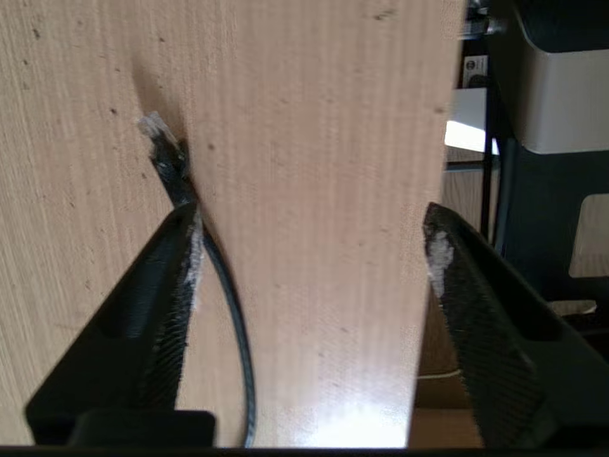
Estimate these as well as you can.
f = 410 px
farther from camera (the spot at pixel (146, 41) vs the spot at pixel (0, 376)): the spot at pixel (0, 376)
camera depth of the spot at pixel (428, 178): 18.2 cm
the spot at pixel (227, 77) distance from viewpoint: 16.5 cm
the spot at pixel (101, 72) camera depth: 17.6 cm
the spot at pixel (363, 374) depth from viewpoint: 21.8 cm
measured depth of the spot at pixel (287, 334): 21.0 cm
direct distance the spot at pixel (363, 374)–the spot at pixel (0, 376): 21.3 cm
